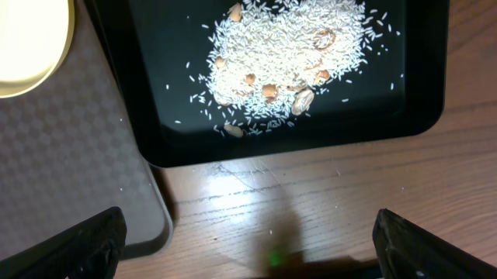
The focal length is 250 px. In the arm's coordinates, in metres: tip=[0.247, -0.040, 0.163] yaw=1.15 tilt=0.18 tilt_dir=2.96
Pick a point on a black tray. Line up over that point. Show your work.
Black tray: at (152, 39)
Spot straight below the gripper: (254, 130)
Error right in the image ≈ -0.100 m
Error up in the image ≈ 0.089 m
Image right, in the arm's axes = (cos(yaw), sin(yaw)) = (cos(1.15), sin(1.15)) = (0.408, 0.913)
Image up, in the arm's axes = (-sin(yaw), cos(yaw)) = (-0.913, 0.408)
Move = error right * image right + error up * image up = -0.100 * (0.408, 0.913) + 0.089 * (-0.913, 0.408) = (-0.122, -0.055) m
Target = tip + move = (0.247, -0.040) + (-0.122, -0.055) = (0.125, -0.095) m
Length of the move = sqrt((-0.122)^2 + (-0.055)^2) = 0.134 m
Lined up to begin with (within 0.02 m)? 0.134 >= 0.02, so no
